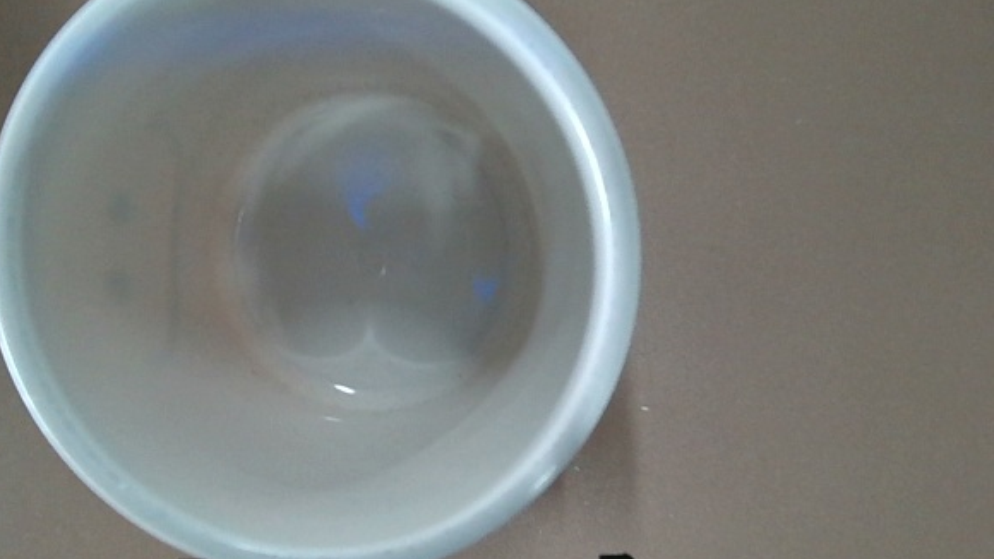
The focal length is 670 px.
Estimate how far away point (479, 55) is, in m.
0.110
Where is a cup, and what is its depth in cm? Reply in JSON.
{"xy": [314, 235], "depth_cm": 17.8}
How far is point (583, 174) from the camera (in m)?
0.098
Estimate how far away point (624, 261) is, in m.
0.098
